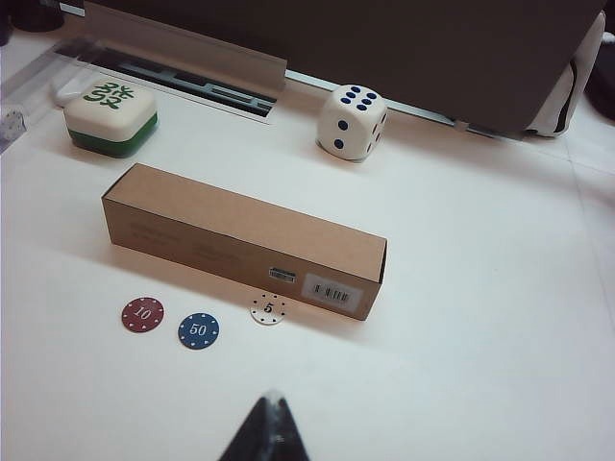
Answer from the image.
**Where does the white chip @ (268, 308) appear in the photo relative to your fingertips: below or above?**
above

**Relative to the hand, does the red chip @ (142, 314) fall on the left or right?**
left

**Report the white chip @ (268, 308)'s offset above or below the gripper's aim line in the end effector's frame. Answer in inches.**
down: 9.1 inches

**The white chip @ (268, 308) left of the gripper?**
yes

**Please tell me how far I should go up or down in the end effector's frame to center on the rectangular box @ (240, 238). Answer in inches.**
down: 6.0 inches

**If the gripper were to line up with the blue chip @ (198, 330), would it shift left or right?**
left

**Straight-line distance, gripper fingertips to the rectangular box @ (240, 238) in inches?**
13.6 inches

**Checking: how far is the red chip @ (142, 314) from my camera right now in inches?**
17.0 inches

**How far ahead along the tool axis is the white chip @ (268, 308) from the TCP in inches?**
11.3 inches

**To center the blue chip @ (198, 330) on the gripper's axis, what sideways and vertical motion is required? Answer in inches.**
left: 4.3 inches / down: 9.0 inches

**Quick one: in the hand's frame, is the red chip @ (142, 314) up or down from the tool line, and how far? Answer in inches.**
down: 8.5 inches

